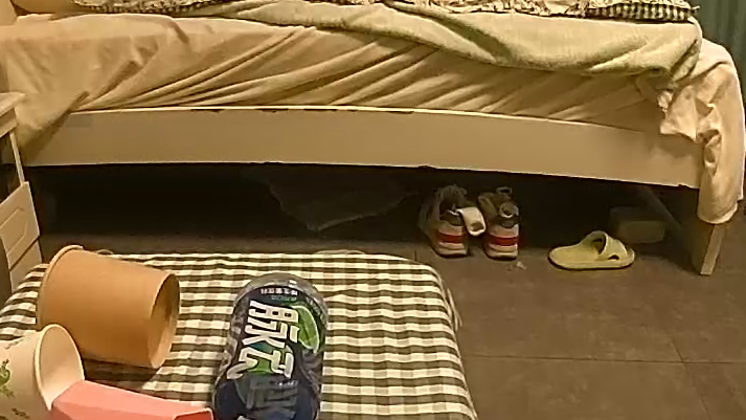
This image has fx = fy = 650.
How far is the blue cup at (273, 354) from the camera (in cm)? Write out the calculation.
Real size ≈ 6.3 cm
Edges: (226, 350), (324, 360)
Size in pixels = √((324 - 226)² + (360 - 350)²) = 99 px
Depth = focal length × real size / size in pixels = 650 × 6.3 / 99 = 41.4 cm
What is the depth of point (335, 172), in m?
1.760
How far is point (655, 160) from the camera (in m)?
1.332
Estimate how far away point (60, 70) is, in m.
1.429
